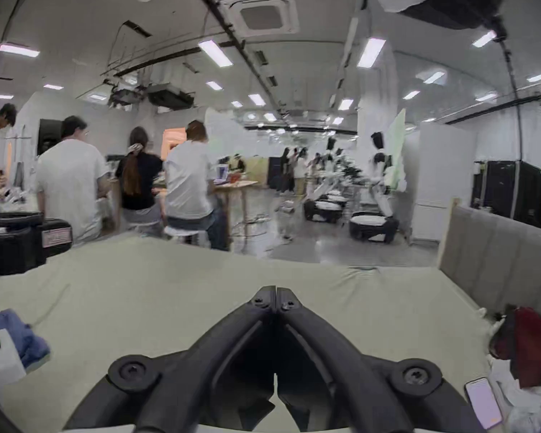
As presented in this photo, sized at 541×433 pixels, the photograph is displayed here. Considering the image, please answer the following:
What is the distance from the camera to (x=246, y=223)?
2.514 meters

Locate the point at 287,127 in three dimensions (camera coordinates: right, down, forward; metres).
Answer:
(0.616, -3.345, 7.218)

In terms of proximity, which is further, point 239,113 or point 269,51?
point 239,113

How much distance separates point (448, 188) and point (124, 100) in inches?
363.66

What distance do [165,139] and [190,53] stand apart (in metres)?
3.767

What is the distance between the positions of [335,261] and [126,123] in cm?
828.5

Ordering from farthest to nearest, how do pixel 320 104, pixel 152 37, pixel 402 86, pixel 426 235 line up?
pixel 320 104
pixel 402 86
pixel 152 37
pixel 426 235

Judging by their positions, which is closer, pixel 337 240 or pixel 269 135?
pixel 337 240

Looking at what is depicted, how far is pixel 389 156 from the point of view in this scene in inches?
93.23

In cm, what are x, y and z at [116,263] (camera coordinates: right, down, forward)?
(-71.4, 23.3, 77.0)

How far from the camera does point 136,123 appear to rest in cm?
619.7

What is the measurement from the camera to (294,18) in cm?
205.9

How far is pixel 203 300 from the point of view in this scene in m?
0.650

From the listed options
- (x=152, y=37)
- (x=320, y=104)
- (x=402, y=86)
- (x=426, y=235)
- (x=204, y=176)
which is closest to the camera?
(x=204, y=176)

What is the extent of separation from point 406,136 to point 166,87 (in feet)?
21.888

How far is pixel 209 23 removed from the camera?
3.072m

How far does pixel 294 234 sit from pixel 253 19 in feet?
11.020

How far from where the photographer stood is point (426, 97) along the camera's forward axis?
4.824m

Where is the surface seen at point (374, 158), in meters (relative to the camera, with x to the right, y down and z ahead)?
(1.403, -0.766, 2.457)

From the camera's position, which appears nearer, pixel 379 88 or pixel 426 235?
pixel 426 235

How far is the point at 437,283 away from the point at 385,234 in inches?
77.84

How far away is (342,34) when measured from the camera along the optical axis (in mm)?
3807

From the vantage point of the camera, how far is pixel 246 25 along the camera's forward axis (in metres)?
2.261
